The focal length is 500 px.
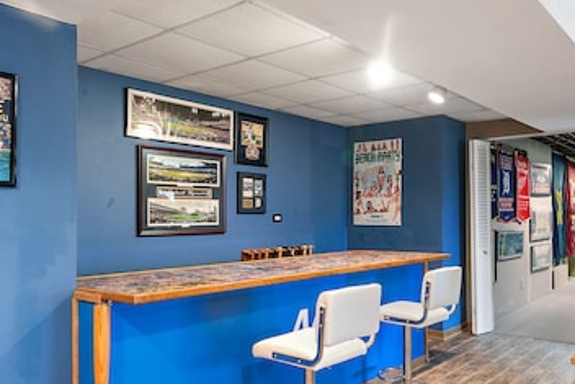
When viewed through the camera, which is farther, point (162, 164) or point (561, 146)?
point (561, 146)

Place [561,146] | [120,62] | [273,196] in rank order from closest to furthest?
[120,62] < [273,196] < [561,146]

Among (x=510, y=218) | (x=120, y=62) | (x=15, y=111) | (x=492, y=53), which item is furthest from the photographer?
(x=510, y=218)

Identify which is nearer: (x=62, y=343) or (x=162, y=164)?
(x=62, y=343)

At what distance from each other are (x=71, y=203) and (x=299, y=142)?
3.30 meters

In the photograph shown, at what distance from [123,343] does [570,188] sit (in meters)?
10.4

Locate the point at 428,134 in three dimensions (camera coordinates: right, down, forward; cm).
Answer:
(165, -66, 567)

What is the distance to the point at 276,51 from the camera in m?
3.51

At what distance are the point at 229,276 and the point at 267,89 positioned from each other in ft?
6.72

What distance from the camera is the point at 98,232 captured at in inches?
156

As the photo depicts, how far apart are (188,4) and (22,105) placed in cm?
99

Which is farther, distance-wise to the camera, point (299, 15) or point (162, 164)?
point (162, 164)

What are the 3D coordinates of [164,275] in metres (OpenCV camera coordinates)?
(-0.79, 0.55, 3.29)

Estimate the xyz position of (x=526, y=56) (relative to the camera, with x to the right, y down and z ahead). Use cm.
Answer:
(148, -84, 298)

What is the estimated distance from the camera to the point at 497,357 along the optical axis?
4878 mm

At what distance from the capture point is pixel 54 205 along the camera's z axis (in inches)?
102

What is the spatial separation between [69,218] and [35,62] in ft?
2.56

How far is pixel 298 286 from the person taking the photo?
349 centimetres

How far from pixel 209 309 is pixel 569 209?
9.70 meters

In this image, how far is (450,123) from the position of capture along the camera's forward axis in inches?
226

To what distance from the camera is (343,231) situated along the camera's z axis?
6215 mm

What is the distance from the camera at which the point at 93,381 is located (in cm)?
249

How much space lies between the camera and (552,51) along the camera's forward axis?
2870mm
